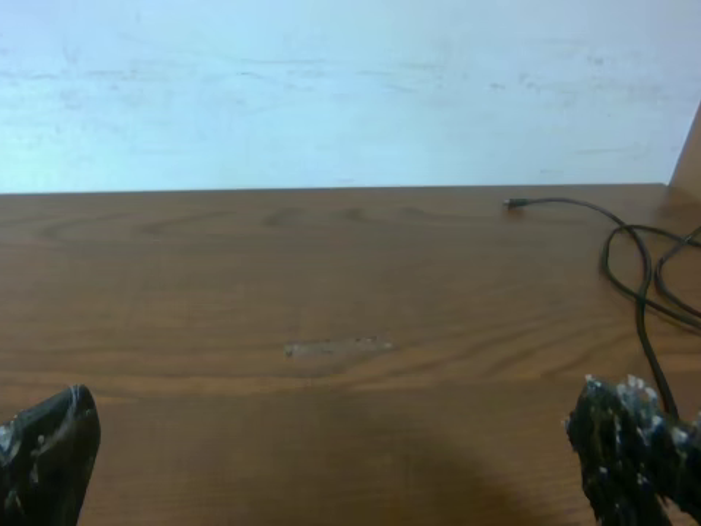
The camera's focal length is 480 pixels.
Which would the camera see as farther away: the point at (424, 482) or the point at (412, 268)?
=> point at (412, 268)
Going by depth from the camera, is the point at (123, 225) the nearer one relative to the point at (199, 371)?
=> nope
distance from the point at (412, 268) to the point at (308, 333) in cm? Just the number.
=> 14.0
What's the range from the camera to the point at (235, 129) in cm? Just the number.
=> 56.6
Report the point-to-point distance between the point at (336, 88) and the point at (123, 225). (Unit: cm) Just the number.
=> 29.1
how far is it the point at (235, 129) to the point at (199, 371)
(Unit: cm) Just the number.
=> 33.5
